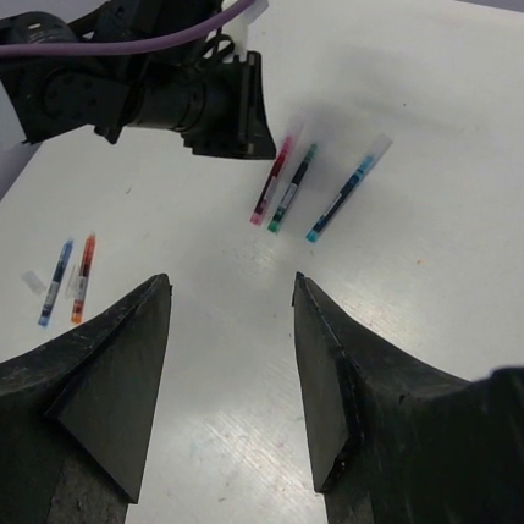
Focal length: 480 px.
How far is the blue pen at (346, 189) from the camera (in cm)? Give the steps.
True size ≈ 14.1 cm
Edges: (307, 239), (386, 138)
Size in the image = √((386 − 307)² + (239 − 138)²) = 128 px
Distance from the camera = focal length × true size ÷ size in the image = 480 × 14.1 ÷ 128 = 52.9 cm
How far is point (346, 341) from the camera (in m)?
0.095
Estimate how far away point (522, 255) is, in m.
0.424
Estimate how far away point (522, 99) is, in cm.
47.6
